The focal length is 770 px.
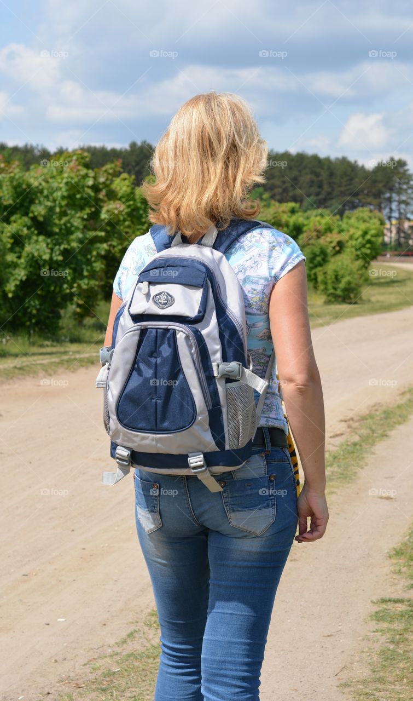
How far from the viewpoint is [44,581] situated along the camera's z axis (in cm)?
421

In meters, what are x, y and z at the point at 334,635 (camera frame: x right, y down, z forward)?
(0.59, 1.31, 3.58)

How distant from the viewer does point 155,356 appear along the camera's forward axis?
1736mm

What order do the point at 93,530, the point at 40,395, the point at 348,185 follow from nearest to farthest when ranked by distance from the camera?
the point at 93,530 → the point at 40,395 → the point at 348,185

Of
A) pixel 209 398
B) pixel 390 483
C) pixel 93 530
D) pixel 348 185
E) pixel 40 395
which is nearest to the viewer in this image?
pixel 209 398

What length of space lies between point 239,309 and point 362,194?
77.0 meters

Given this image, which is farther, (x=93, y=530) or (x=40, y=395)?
(x=40, y=395)

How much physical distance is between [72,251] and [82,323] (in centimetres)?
183

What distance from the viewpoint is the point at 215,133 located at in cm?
184

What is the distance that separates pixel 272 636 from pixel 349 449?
342cm

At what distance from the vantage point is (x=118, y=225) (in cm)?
1639

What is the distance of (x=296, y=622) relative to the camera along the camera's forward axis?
3.71 m

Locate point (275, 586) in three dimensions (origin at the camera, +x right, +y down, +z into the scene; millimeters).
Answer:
(168, 571, 1873)

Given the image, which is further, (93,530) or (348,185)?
(348,185)

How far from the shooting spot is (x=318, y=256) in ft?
80.3

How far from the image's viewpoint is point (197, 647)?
6.73 feet

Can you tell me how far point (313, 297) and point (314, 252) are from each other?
6.49 ft

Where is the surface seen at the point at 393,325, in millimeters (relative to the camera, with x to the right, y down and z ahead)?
(3978, -541, 16469)

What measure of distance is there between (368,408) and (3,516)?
184 inches

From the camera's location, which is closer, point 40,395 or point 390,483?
point 390,483

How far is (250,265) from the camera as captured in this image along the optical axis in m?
1.82

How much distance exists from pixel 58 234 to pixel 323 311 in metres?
8.29

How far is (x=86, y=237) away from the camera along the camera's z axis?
1384 cm
